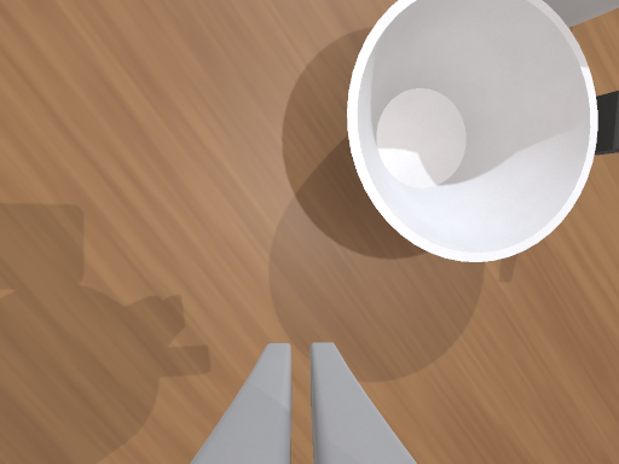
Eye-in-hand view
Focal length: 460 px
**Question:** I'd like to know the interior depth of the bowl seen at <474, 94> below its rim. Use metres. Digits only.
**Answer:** 0.054

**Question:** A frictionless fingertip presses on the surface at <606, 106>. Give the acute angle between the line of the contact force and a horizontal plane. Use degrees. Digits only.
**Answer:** 0

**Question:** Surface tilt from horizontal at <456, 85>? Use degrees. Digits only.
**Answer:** 57

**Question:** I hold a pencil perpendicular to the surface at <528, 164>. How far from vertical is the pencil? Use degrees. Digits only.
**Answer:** 60

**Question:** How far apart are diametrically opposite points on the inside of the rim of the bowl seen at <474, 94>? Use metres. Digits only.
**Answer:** 0.115

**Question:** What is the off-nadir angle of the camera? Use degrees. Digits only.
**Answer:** 15

